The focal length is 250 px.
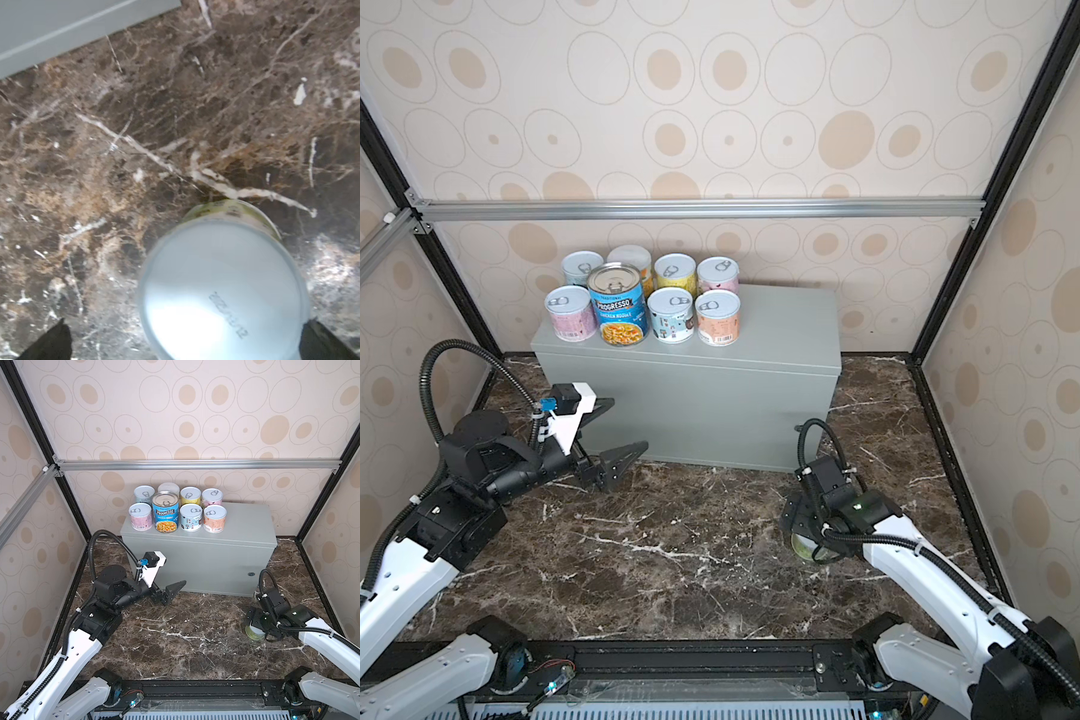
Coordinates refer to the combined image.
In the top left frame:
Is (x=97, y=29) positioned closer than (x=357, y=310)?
No

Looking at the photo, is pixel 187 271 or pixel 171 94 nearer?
pixel 187 271

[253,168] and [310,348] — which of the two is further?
[253,168]

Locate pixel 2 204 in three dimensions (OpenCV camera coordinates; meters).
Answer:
(-0.144, 0.019, 0.205)

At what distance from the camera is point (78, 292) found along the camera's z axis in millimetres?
192

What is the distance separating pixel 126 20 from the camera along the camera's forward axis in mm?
165

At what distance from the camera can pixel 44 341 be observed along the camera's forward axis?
0.08m

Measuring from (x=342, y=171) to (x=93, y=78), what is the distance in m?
0.17

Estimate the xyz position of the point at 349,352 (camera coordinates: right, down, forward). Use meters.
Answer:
(0.051, 0.049, 0.071)

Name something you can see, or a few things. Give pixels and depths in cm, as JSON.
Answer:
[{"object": "green-labelled can", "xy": [220, 304], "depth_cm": 10.4}]

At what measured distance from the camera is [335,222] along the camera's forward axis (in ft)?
0.48

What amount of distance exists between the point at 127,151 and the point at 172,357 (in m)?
0.12

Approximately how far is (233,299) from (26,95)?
0.648 ft

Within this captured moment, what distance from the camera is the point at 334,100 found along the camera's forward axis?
0.14m

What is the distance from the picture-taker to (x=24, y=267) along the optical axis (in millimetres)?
203

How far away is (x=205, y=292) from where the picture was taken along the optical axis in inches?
4.11

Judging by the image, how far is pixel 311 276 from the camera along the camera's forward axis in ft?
0.49

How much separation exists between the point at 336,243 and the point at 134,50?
0.571 feet
